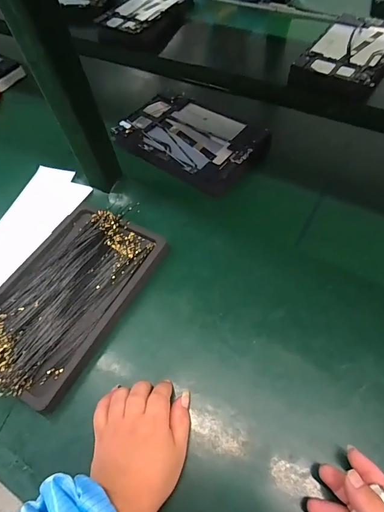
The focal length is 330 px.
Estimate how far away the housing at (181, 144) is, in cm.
57.0
